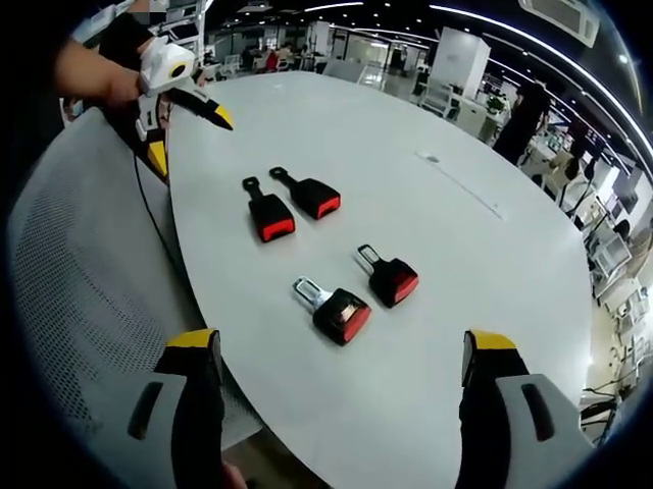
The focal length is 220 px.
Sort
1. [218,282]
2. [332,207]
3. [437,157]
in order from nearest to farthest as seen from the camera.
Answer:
[218,282], [332,207], [437,157]

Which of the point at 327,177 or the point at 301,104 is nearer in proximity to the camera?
the point at 327,177

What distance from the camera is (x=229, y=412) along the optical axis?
0.478 feet

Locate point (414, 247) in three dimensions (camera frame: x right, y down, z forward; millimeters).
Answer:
(127, 5, 323)

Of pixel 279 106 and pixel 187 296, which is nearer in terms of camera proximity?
pixel 187 296

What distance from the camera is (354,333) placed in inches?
8.60

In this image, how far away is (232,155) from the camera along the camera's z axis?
425mm

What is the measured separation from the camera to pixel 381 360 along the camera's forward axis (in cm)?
20.9

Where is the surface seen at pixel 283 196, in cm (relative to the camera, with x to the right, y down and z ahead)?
(-8.6, -8.2, 35.4)

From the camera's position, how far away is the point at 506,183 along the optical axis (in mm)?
606

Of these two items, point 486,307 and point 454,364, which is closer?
point 454,364

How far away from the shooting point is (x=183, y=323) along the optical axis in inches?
7.78

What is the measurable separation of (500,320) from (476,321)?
0.192ft

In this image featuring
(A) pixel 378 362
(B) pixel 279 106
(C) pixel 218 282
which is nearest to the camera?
(A) pixel 378 362

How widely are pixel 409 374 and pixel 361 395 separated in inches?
2.37

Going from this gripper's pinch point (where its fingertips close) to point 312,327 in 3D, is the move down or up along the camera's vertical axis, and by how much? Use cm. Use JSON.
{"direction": "down", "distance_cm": 3.1}

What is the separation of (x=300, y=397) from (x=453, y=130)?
1.125m

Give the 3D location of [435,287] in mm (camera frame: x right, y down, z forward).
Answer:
(144, 62, 279)

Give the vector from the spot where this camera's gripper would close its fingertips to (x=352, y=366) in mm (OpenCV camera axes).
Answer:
(16, 68, 76)

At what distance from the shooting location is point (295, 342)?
0.692 ft

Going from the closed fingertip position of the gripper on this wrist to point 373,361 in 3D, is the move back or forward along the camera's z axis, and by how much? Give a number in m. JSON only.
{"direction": "forward", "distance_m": 0.082}

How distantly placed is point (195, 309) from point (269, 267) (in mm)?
116

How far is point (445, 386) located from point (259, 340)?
222 mm

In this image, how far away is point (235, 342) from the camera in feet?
0.651

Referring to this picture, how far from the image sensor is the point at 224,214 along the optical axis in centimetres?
31.3

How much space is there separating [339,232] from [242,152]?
31.5 centimetres

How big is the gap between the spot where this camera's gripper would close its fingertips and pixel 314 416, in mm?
116
